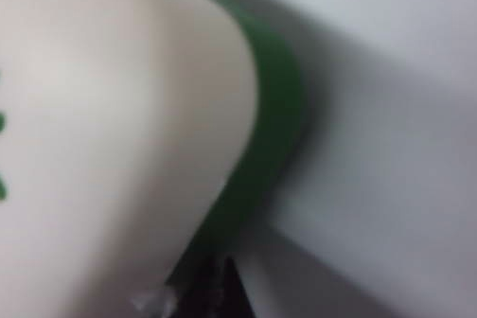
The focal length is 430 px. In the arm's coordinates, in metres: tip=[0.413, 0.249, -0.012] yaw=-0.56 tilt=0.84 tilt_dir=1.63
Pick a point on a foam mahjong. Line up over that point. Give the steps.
Foam mahjong: pixel (94, 119)
Going straight down, the gripper lands at: (219, 266)
Offset right in the picture ≈ -0.003 m
Offset up in the picture ≈ 0.031 m
Picture right, in the arm's axes = (cos(yaw), sin(yaw)) = (cos(-0.56), sin(-0.56)) = (0.847, -0.531)
Picture up, in the arm's axes = (-sin(yaw), cos(yaw)) = (0.531, 0.847)
Move = offset right · picture right + offset up · picture up = -0.003 · (0.847, -0.531) + 0.031 · (0.531, 0.847) = (0.014, 0.028) m
Target = tip + move = (0.413, 0.249) + (0.014, 0.028) = (0.427, 0.277) m
Length of the move = √(0.014² + 0.028²) = 0.031 m
Already lined up (within 0.02 m)? 0.031 ≥ 0.02, so no
